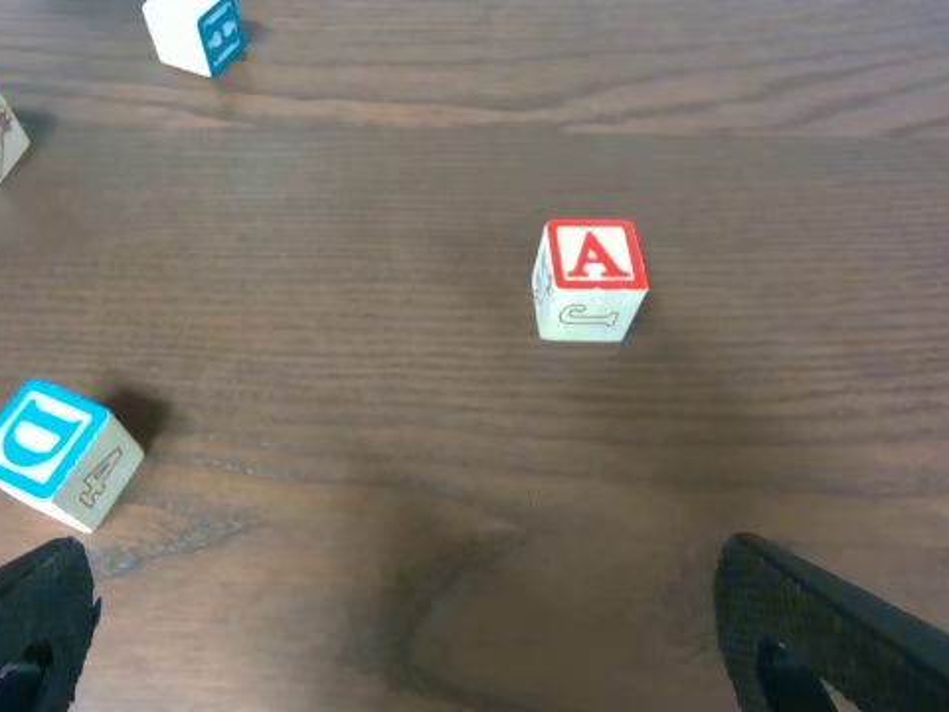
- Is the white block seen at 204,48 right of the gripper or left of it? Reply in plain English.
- The white block seen at 204,48 is positioned to the gripper's left.
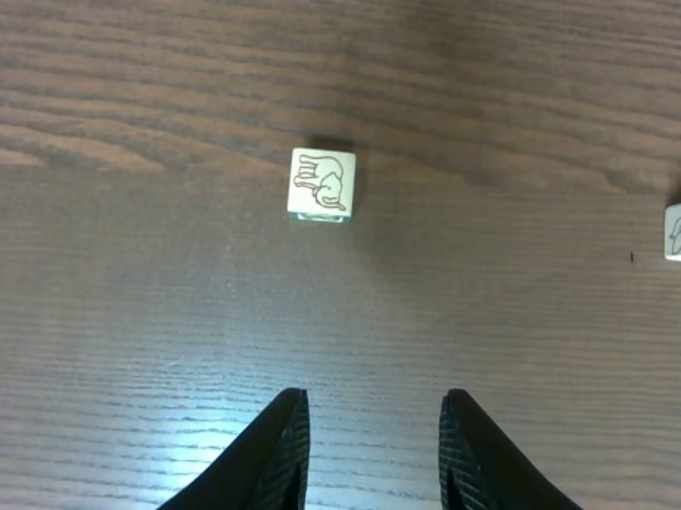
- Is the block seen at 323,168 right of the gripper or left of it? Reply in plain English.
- The block seen at 323,168 is positioned to the gripper's left.
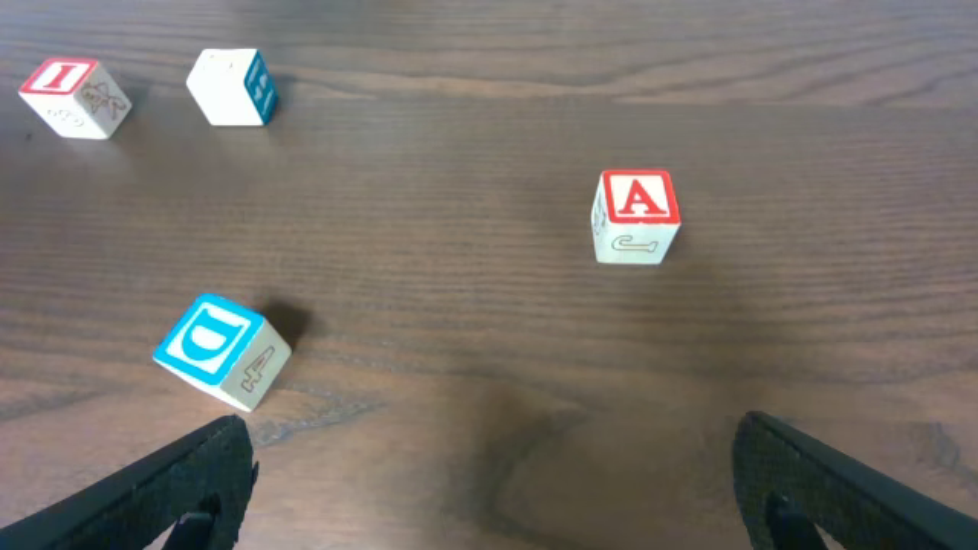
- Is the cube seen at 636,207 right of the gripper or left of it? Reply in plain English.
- The cube seen at 636,207 is positioned to the gripper's right.
